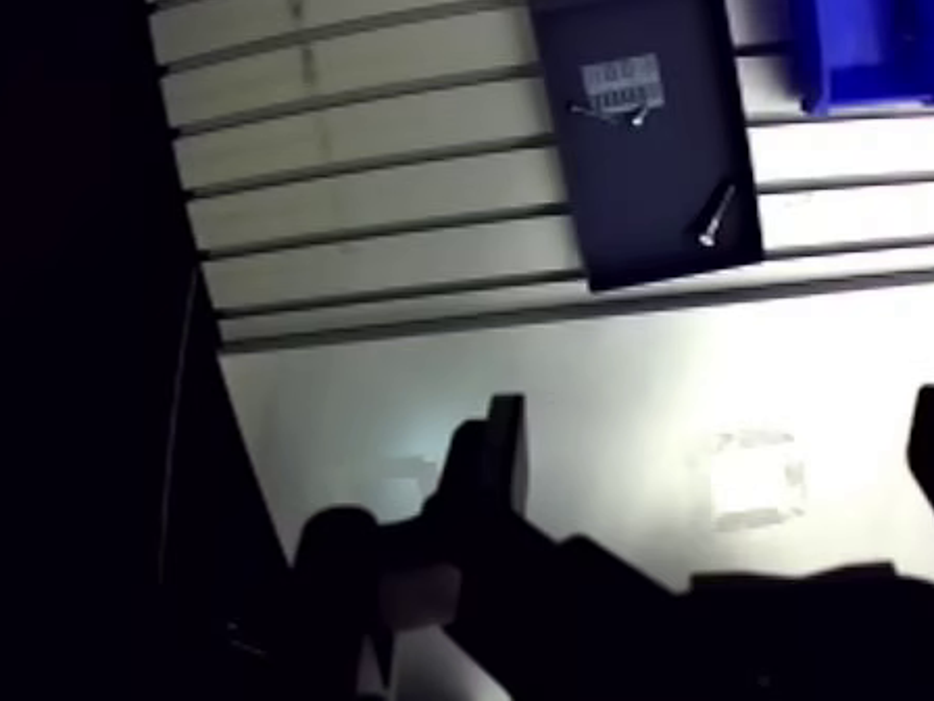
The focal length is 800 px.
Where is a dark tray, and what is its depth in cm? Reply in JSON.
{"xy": [632, 30], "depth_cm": 51.2}
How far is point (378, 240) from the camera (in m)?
0.58
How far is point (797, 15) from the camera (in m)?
0.49
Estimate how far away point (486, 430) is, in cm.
14.9
